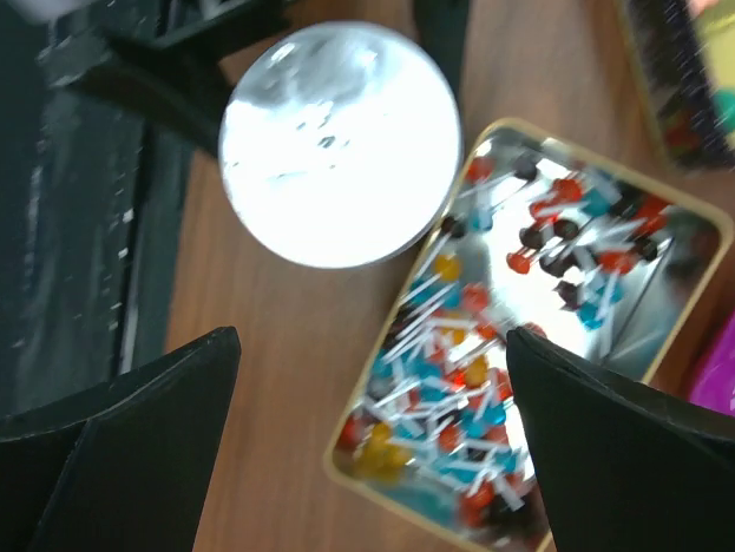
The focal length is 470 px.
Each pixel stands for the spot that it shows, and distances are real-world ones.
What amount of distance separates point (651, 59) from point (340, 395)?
23.9cm

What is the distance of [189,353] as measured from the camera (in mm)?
118

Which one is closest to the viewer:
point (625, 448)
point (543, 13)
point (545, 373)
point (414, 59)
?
point (625, 448)

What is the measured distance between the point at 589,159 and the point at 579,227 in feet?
0.118

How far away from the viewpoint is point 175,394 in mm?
103

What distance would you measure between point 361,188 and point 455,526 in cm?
20.8

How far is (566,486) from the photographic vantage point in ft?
0.330

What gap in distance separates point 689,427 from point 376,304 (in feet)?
0.659

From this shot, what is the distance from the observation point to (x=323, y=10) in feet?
0.832

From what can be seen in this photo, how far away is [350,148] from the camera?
0.161m

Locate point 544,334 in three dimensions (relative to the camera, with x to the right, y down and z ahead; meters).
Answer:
(0.096, 0.032, 0.250)

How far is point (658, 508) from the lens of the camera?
2.68 inches

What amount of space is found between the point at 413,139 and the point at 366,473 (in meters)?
0.188

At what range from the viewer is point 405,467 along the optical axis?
0.861 feet

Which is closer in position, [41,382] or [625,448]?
[625,448]

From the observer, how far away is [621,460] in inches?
3.10

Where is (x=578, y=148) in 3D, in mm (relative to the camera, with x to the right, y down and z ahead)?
(111, -67, 241)

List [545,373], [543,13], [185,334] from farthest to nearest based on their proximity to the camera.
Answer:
[185,334], [543,13], [545,373]

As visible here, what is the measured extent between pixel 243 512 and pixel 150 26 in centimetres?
30.3

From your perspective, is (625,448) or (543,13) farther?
(543,13)

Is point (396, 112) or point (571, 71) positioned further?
point (571, 71)

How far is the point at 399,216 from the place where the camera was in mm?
161

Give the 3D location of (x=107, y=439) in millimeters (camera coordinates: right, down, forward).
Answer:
(-44, 27, 78)
